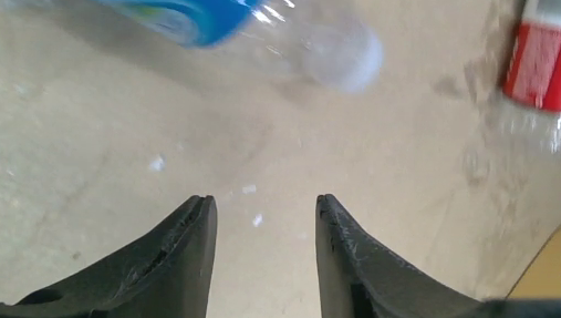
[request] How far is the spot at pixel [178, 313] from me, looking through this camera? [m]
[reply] roughly 0.097 m
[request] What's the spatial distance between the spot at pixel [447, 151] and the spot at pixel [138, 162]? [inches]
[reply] roughly 8.6 in
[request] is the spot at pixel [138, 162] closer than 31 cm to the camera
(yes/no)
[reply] yes
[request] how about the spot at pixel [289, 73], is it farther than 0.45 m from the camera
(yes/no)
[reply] no
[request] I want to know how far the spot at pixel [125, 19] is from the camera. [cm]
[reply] roughly 18.3 cm
